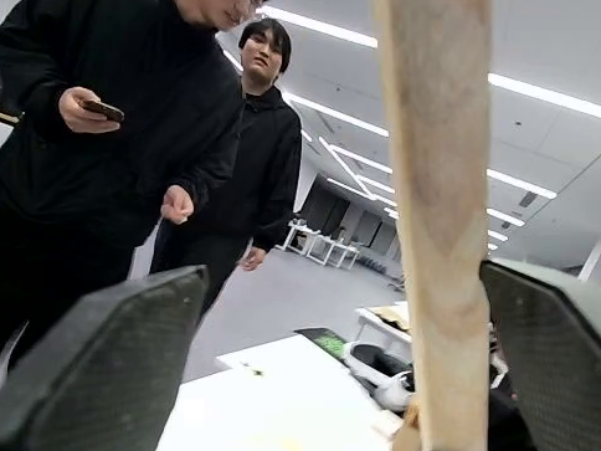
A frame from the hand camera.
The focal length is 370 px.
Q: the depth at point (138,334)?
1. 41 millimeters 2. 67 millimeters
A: 2. 67 millimeters
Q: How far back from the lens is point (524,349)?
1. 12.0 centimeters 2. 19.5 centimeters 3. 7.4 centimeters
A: 3. 7.4 centimeters
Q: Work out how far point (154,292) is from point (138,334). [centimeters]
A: 0.9 centimeters
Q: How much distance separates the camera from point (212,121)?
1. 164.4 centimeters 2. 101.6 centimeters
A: 2. 101.6 centimeters
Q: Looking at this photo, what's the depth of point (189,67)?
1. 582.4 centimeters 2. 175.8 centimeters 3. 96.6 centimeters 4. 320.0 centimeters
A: 3. 96.6 centimeters
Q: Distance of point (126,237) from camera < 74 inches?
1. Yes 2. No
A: 1. Yes
